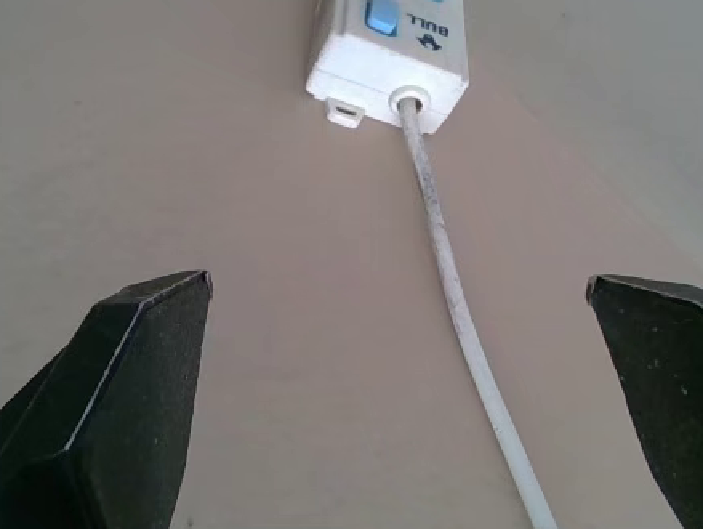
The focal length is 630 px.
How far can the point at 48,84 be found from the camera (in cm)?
23.0

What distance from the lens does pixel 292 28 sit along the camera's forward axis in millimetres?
298

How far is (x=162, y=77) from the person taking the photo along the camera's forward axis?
0.253 metres

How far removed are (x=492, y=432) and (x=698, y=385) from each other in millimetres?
166

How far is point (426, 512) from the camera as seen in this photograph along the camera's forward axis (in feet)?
0.693

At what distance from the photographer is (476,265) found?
0.268 metres

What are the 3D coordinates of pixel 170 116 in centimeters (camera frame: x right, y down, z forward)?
(-7.1, -5.8, 24.5)

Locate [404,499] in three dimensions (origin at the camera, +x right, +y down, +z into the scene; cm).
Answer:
(1.7, 7.6, 21.0)

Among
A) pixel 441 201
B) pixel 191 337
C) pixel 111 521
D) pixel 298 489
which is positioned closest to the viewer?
pixel 111 521

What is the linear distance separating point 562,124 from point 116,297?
0.317 meters

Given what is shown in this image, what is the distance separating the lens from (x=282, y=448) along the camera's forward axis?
20.3cm

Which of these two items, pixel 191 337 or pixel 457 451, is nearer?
pixel 191 337

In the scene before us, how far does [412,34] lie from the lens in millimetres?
258

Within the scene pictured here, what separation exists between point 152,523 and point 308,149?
20.5cm

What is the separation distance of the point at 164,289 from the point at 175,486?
0.086 ft

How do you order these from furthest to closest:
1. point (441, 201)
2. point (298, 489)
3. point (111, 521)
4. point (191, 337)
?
point (441, 201) → point (298, 489) → point (191, 337) → point (111, 521)

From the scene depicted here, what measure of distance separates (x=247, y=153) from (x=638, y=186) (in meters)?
0.227

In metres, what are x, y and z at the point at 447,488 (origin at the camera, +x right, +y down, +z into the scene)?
(0.033, 0.076, 0.218)

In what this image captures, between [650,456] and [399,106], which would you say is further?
[399,106]

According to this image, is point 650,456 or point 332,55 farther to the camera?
point 332,55

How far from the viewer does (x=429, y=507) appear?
0.213 metres

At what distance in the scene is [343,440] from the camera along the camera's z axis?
0.695ft

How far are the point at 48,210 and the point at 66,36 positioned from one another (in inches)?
3.18
